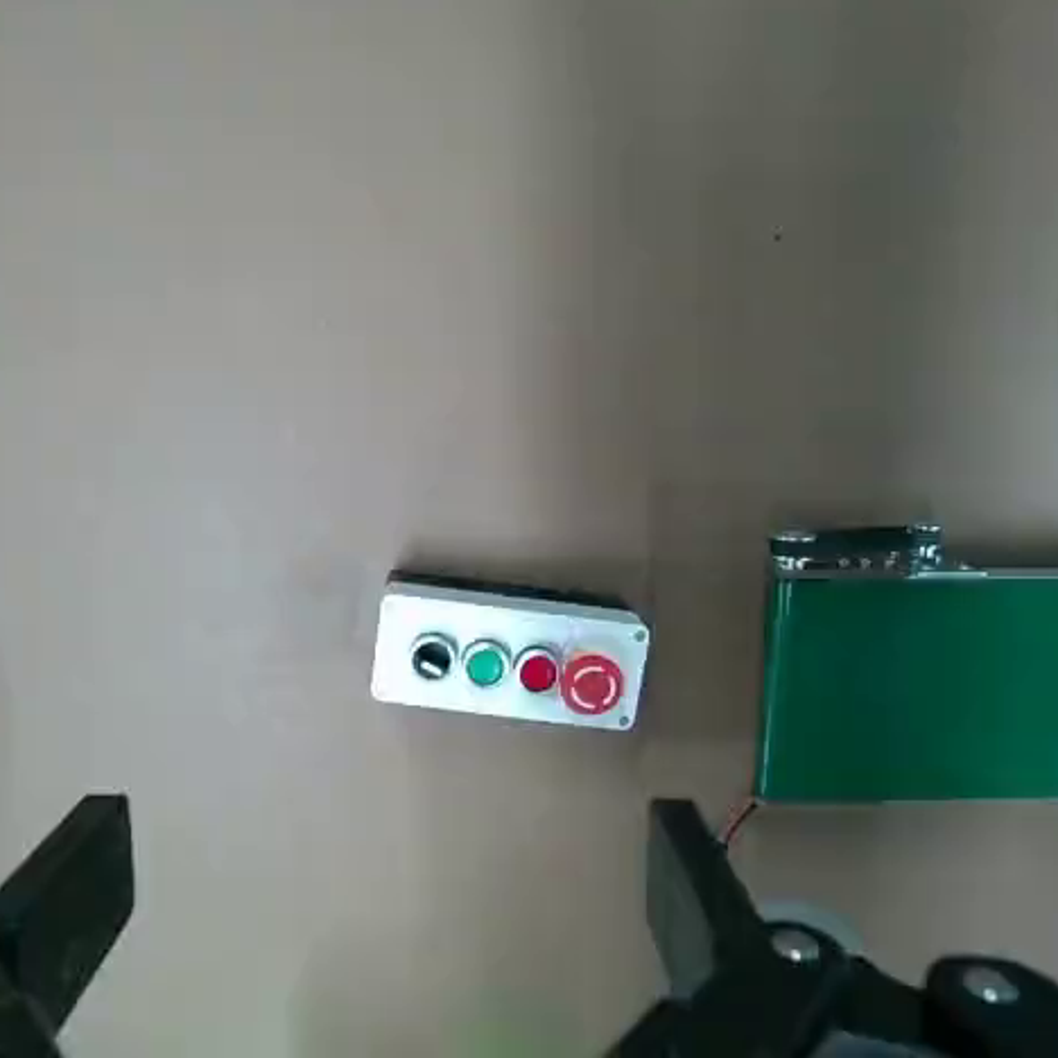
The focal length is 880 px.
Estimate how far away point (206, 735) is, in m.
0.63
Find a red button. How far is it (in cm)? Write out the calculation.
Position in the image: (591, 686)
Edges: (592, 654), (592, 713)
Span in pixels = 713 − 654 = 59 px
Actual span ≈ 3.6 cm
Depth = focal length × actual span ÷ span in pixels = 880 × 3.6 ÷ 59 = 53.7 cm
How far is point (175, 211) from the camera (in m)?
0.56
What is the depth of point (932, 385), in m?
0.59
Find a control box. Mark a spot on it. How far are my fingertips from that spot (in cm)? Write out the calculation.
Where the fingertips would meet: at (395, 812), depth ≈ 15.6 cm
Control box: at (480, 649), depth ≈ 54.4 cm
Forward = object depth − fingertip depth = 54.4 − 15.6 = 38.8 cm
Right of the fingertips ≈ 3.2 cm
Down from the fingertips ≈ 2.5 cm
Total distance = √(forward² + right² + down²) = √(38.8² + 3.2² + 2.5²) = 39.0 cm
